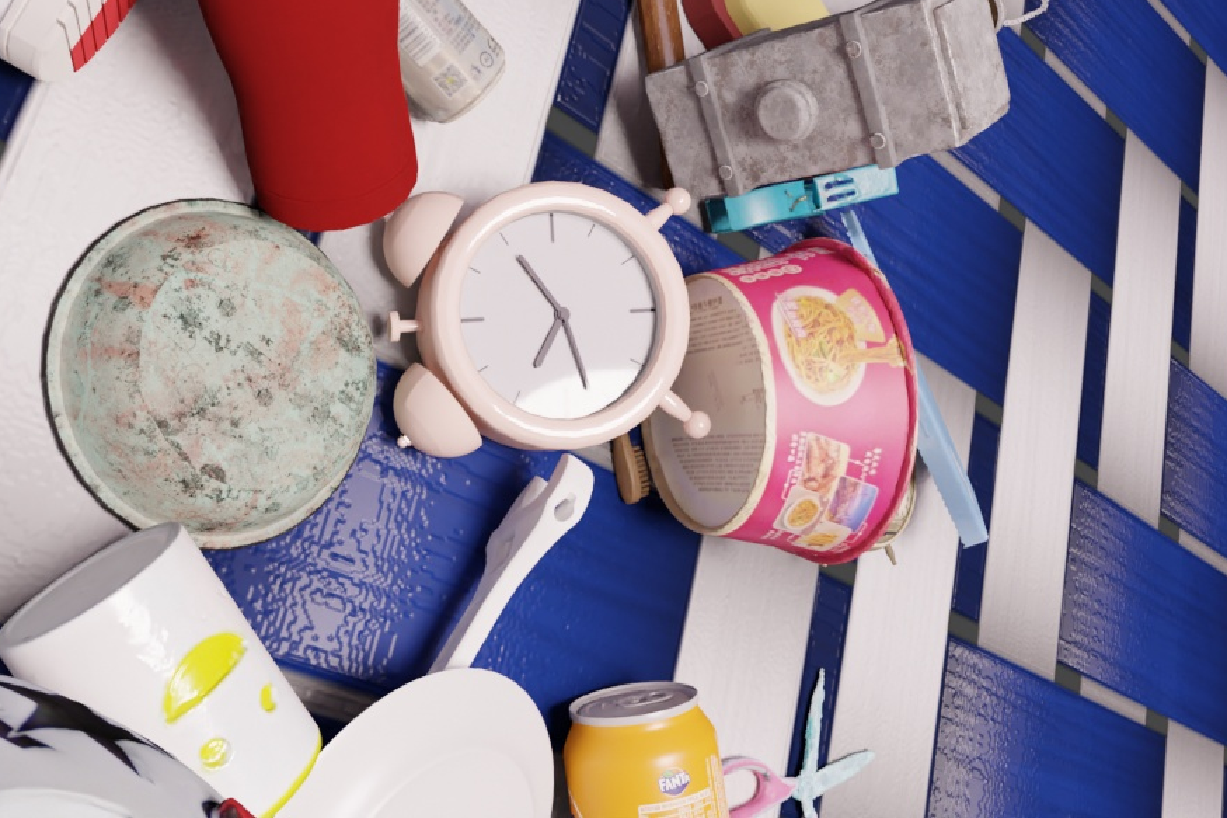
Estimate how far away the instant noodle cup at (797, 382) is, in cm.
69.0
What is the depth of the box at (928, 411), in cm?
82.8
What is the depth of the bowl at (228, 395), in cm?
56.1
